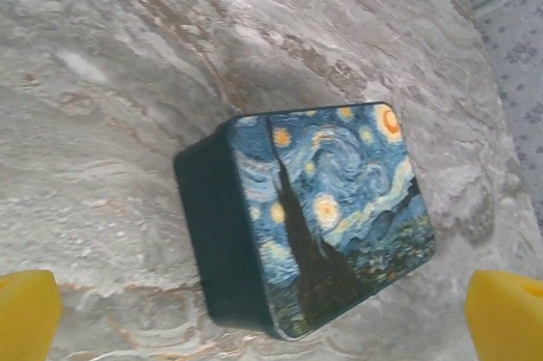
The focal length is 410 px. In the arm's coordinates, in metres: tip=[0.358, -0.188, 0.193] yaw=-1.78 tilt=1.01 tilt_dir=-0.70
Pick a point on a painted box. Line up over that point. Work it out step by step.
Painted box: at (333, 213)
Spot straight below the gripper: (71, 303)
Offset right in the picture ≈ 0.132 m
Offset up in the picture ≈ 0.056 m
Picture right, in the arm's axes = (cos(yaw), sin(yaw)) = (cos(-1.78), sin(-1.78)) = (-0.208, -0.978)
Picture up, in the arm's axes = (-sin(yaw), cos(yaw)) = (0.978, -0.208)
Move = offset right × picture right + offset up × picture up = 0.132 × (-0.208, -0.978) + 0.056 × (0.978, -0.208) = (0.027, -0.141) m
Target = tip + move = (0.358, -0.188) + (0.027, -0.141) = (0.385, -0.329) m
Distance to move = √(0.027² + (-0.141)²) = 0.144 m
Lined up already (within 0.02 m)? 0.144 ≥ 0.02, so no
